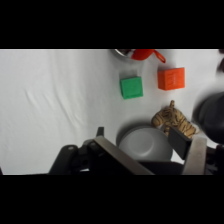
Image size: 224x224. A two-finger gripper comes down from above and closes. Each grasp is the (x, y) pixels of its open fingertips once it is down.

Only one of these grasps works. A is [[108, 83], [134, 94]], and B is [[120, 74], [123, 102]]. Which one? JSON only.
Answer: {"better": "B", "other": "finger_hits_object"}

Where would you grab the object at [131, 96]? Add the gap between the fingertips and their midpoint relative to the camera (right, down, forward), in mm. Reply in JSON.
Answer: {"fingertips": [[117, 89], [143, 85]], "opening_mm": 77, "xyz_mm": [55, -78, 362]}

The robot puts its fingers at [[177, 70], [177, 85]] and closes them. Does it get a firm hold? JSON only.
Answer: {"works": false, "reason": "too_narrow"}

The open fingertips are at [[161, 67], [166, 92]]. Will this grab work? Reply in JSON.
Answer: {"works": true}

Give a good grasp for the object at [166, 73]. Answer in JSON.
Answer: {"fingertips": [[165, 93], [173, 63]]}

